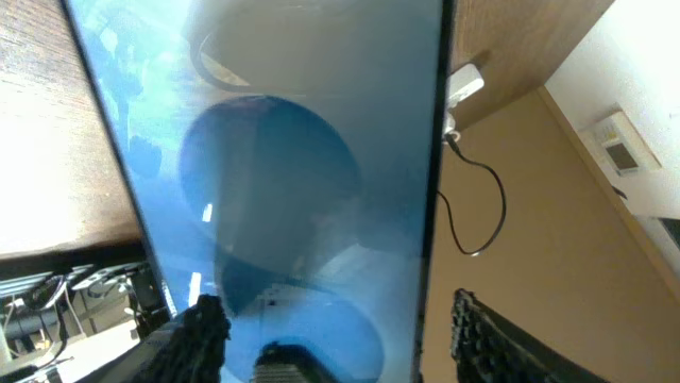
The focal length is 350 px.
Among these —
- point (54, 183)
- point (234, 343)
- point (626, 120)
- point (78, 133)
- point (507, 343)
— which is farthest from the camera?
point (626, 120)

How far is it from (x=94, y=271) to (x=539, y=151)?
2.979 feet

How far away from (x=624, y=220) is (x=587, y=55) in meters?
0.40

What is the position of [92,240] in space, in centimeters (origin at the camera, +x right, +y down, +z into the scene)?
(-28.9, 5.7, 39.8)

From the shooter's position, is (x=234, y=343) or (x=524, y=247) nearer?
(x=234, y=343)

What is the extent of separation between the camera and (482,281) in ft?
2.75

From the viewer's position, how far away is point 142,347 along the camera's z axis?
6.5cm

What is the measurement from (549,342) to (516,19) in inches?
28.90

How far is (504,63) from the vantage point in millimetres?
510

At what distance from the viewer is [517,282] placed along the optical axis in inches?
32.16

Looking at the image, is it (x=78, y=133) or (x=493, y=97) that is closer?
(x=78, y=133)

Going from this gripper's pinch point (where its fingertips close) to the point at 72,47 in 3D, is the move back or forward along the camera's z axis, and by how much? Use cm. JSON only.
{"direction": "forward", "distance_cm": 6.6}

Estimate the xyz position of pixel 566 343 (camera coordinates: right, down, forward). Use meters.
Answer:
(0.516, 0.344, 0.780)

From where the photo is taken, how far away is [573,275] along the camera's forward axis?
30.94 inches

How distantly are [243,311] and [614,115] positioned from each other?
2.457ft

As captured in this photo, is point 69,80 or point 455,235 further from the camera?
point 455,235

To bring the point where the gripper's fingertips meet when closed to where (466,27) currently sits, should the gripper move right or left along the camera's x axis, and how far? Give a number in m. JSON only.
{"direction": "right", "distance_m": 0.126}

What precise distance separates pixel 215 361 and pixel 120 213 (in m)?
0.34

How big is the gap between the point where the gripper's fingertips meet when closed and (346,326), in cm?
0.9

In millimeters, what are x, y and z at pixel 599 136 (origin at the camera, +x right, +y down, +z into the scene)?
(529, -113, 698)

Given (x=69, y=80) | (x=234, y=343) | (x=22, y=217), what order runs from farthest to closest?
1. (x=22, y=217)
2. (x=69, y=80)
3. (x=234, y=343)

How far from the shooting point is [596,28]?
55.4cm

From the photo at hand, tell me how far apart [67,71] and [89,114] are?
1.59 inches

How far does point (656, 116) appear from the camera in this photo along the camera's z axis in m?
0.53

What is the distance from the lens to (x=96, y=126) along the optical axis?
22.0 centimetres

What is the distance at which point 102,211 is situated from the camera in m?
0.34

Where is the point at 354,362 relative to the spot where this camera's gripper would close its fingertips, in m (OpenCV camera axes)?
(0.005, 0.019, 0.011)
